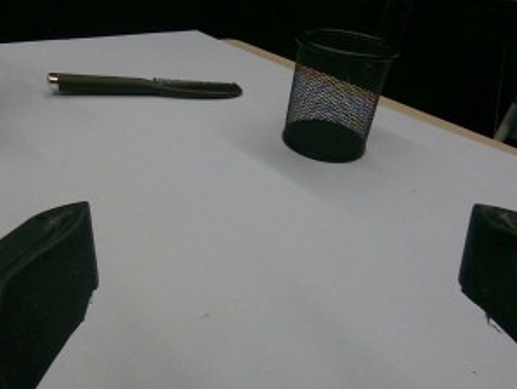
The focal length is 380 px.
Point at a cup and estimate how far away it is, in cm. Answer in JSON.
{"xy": [344, 58], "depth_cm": 29.5}
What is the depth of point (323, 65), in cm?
30.5
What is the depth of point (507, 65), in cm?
155.0
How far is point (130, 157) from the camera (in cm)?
31.7
